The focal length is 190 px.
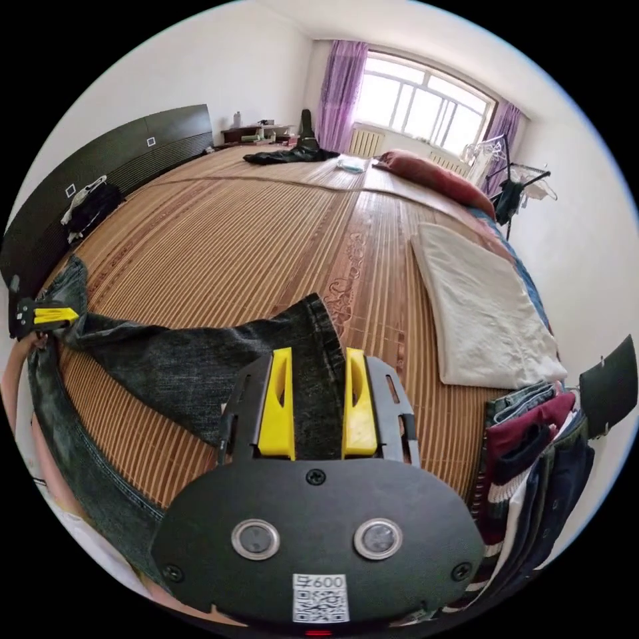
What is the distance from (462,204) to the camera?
2.508 ft

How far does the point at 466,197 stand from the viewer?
73.0cm

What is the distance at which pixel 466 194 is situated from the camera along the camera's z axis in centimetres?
71.7
